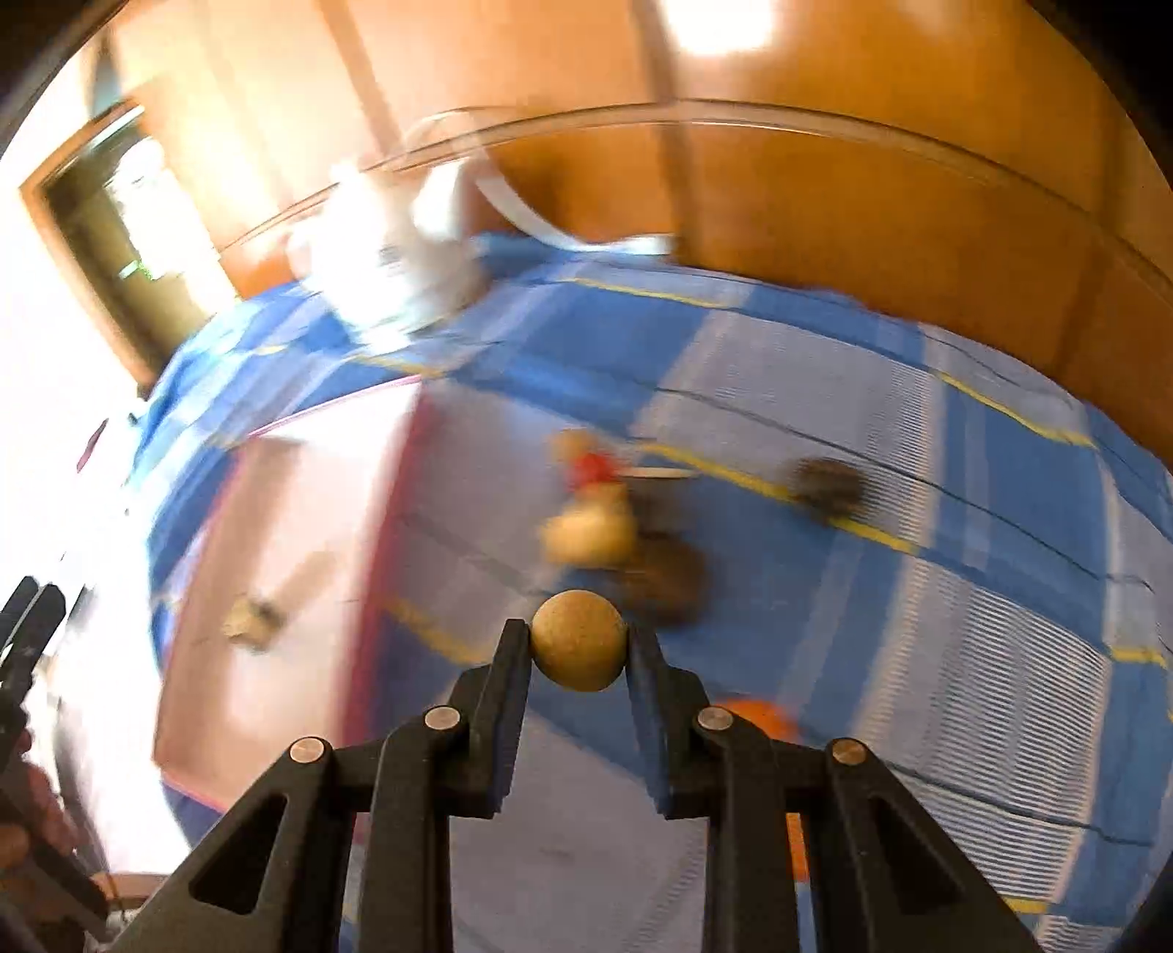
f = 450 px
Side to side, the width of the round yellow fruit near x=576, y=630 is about 1 inch.
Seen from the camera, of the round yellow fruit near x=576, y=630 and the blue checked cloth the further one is the blue checked cloth.
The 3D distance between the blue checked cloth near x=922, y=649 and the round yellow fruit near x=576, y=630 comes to 7 inches.
